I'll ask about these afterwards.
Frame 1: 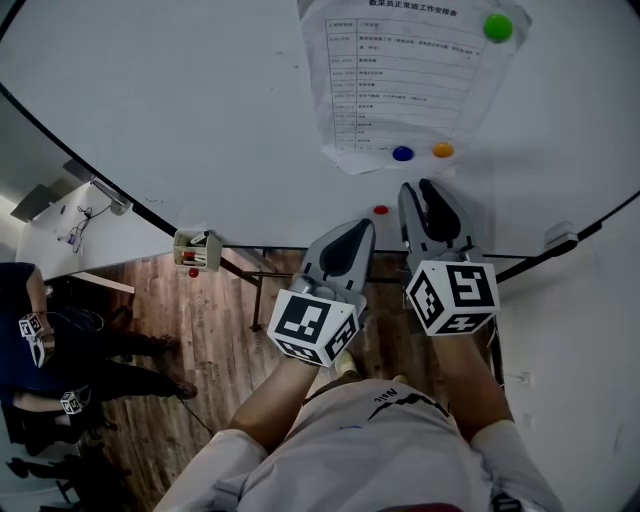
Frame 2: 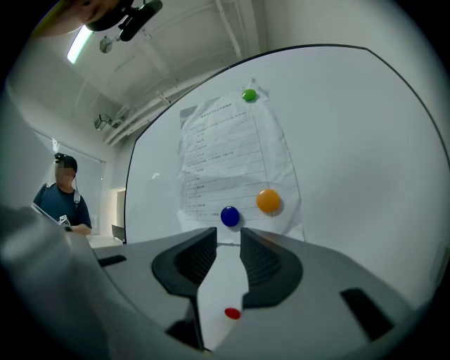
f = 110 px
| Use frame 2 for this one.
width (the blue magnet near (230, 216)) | 27 mm. |
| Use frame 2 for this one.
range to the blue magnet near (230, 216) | 144 mm. |
